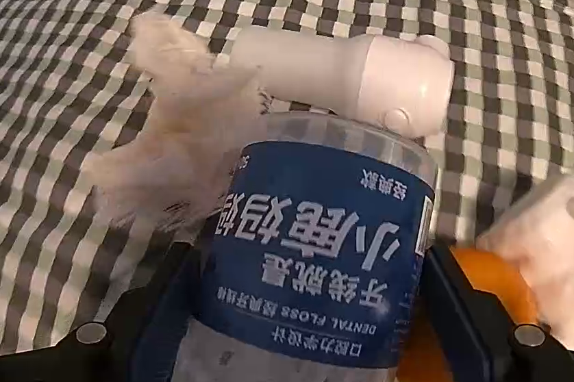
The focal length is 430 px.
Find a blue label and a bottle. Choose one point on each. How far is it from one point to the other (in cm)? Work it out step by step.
Blue label: at (312, 269), depth: about 9.0 cm
Bottle: at (285, 365), depth: about 8.5 cm
Gap across the image: about 2.3 cm
Depth gap = 9.0 - 8.5 = 0.5 cm
Total distance = sqrt(gap across the image^2 + depth gap^2) = sqrt(2.3^2 + 0.5^2) = 2.4 cm
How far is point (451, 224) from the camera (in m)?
0.170
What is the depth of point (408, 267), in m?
0.097
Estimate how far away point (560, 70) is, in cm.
21.5
